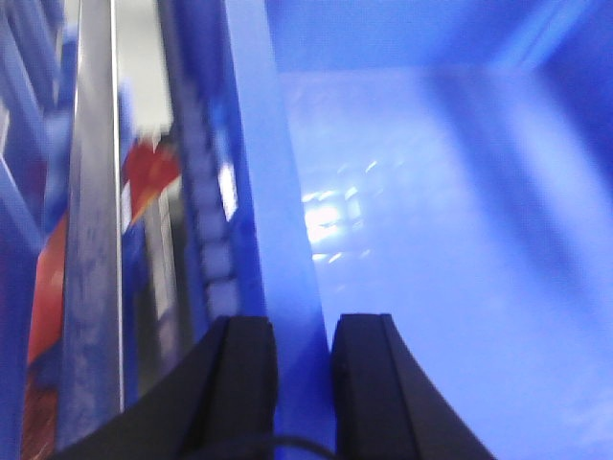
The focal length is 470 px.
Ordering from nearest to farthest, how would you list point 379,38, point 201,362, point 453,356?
point 201,362, point 453,356, point 379,38

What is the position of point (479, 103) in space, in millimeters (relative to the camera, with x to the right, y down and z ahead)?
(151, -86, 387)

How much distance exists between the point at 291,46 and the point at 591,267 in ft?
0.897

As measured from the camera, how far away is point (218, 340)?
0.336ft

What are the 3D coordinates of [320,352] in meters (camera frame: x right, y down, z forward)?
(0.007, 0.038, 0.126)

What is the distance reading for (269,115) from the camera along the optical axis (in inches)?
6.99

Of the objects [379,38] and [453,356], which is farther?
[379,38]

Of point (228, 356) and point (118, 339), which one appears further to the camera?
point (118, 339)

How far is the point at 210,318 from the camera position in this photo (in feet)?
1.034

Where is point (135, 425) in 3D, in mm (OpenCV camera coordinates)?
(-24, 33, 72)

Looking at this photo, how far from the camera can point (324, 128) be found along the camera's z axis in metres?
0.358

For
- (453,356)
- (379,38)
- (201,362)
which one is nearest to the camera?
(201,362)

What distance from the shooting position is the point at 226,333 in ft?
0.345

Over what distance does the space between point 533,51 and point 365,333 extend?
1.336 feet

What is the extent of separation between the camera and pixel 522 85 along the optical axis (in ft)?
1.388

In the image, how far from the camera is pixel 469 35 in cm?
39.2

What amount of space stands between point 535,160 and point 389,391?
330 mm

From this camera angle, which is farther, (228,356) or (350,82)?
(350,82)

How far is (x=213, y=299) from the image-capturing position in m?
0.329

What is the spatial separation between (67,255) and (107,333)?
7.2 centimetres

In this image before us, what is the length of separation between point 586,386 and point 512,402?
0.211ft

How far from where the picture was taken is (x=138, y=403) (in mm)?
77

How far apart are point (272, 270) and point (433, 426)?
0.069 metres
